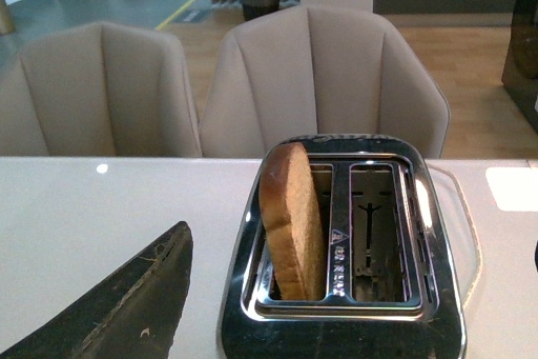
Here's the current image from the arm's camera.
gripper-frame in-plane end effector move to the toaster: 2.4 cm right / 14.2 cm down.
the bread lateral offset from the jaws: 3.5 cm left.
